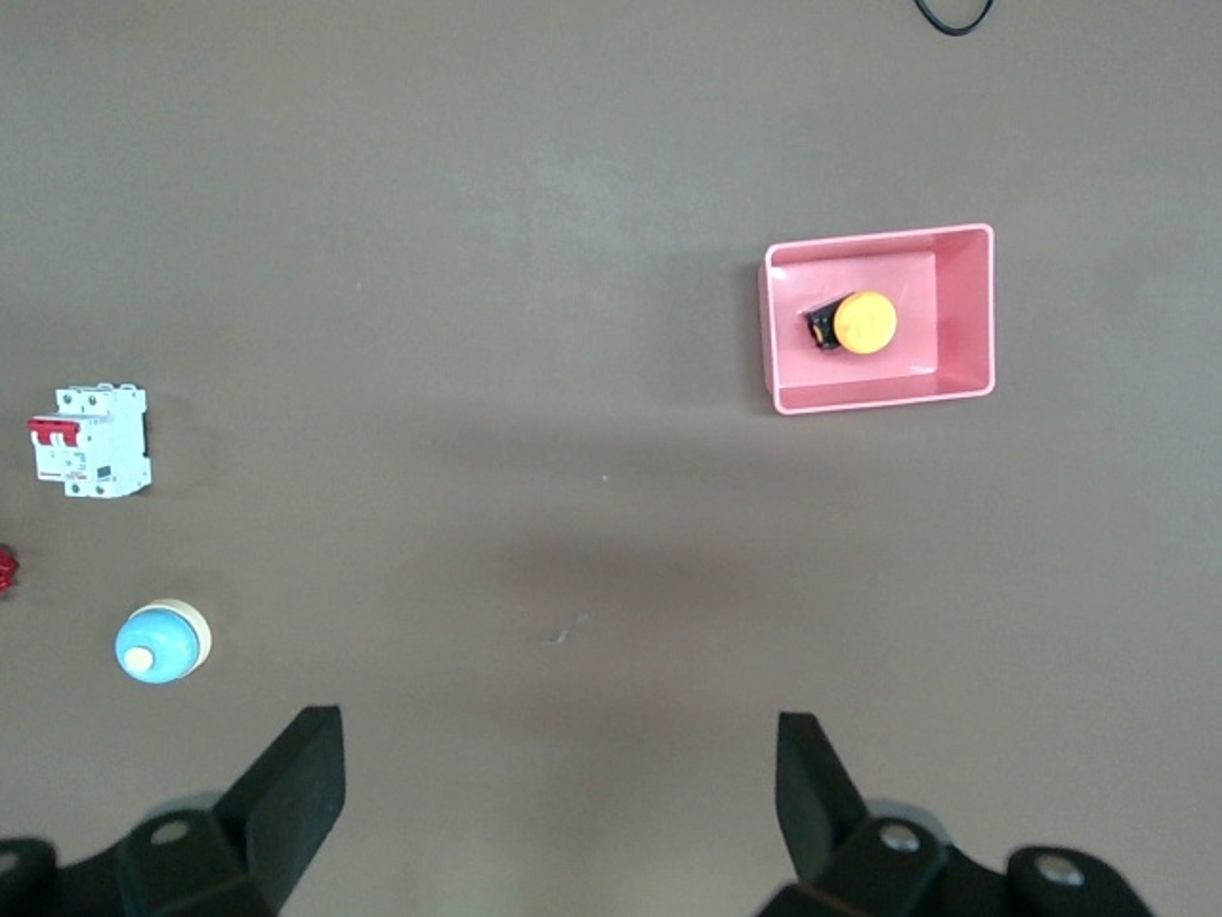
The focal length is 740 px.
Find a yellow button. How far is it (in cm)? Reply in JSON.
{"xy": [863, 323], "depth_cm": 46.2}
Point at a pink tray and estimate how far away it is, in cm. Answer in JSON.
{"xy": [936, 272], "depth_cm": 52.9}
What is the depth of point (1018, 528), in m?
0.570
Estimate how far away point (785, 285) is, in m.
0.534
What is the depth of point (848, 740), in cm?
60.3
